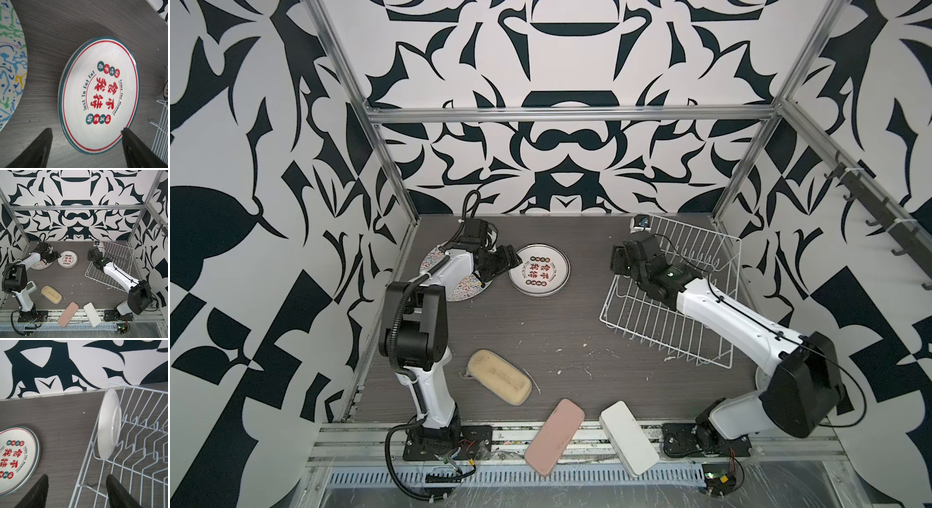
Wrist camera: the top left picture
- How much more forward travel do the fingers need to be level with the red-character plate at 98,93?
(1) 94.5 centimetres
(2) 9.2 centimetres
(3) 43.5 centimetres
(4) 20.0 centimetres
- 2
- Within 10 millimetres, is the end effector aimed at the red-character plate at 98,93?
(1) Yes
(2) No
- 2
